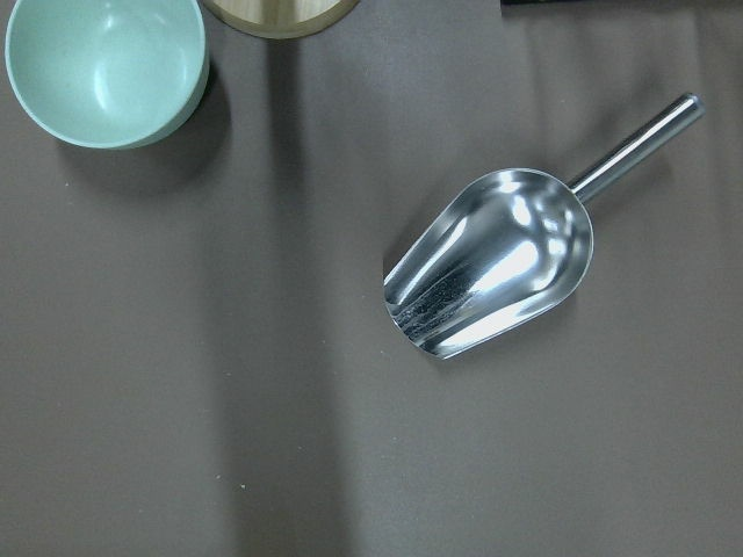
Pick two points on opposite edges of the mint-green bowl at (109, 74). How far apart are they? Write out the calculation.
True span ≈ 13.0 cm
Opposite edges: (8, 74), (207, 74)
Apparent span = 207 − 8 = 199 px
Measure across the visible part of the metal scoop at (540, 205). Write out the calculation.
True span ≈ 7.9 cm
Opposite edges: (504, 169), (591, 256)
Apparent span = √((591 − 504)² + (256 − 169)²) = 123 px
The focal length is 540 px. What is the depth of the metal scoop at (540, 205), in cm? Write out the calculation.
Depth = focal length × true span / apparent span = 540 × 7.9 / 123 = 34.7 cm
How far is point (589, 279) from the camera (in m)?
0.385
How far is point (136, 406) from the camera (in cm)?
40.0
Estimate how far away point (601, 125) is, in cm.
38.6
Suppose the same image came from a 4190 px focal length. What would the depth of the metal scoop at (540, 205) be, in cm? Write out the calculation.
Depth = focal length × true span / apparent span = 4190 × 7.9 / 123 = 269.1 cm
